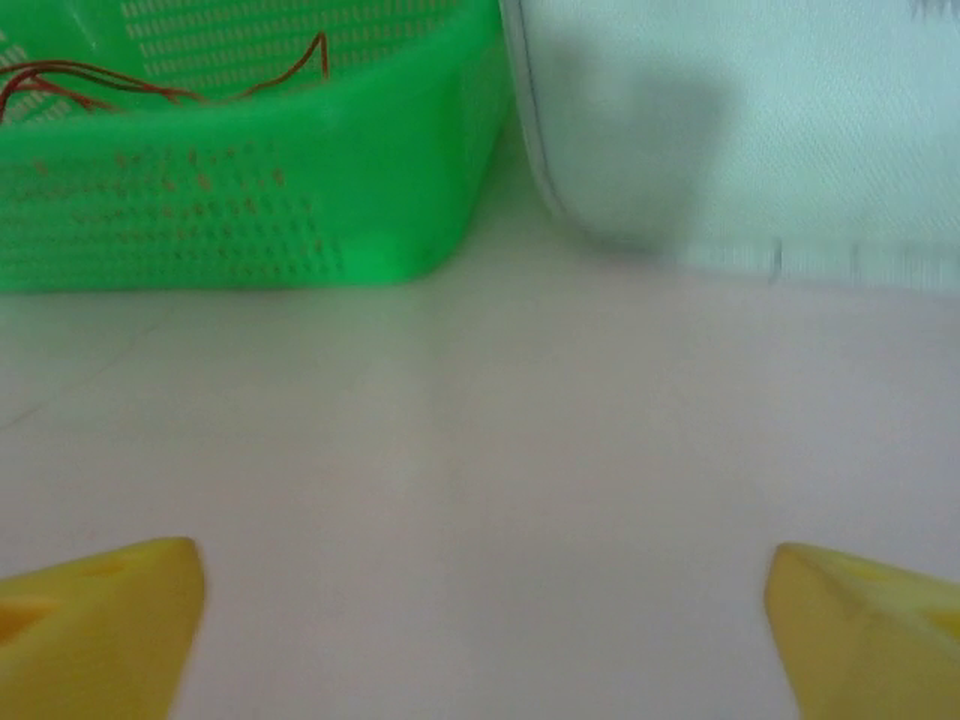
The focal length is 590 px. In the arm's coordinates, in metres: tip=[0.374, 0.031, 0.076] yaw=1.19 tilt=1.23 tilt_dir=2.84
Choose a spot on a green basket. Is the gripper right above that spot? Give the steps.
Green basket: pixel (338, 180)
Going straight down, the gripper lands at: (535, 680)
Gap right in the picture: about -0.049 m
Gap up in the picture: about 0.132 m
Picture right, in the arm's axes = (cos(yaw), sin(yaw)) = (cos(1.19), sin(1.19)) = (0.372, 0.928)
Picture up, in the arm's axes = (-sin(yaw), cos(yaw)) = (-0.928, 0.372)
Move = gap right * picture right + gap up * picture up = -0.049 * (0.372, 0.928) + 0.132 * (-0.928, 0.372) = (-0.141, 0.004) m
Goal = tip + move = (0.374, 0.031) + (-0.141, 0.004) = (0.233, 0.035) m
Distance to move = sqrt((-0.141)^2 + 0.004^2) = 0.141 m
Lined up (within 0.02 m)? 0.141 >= 0.02, so no
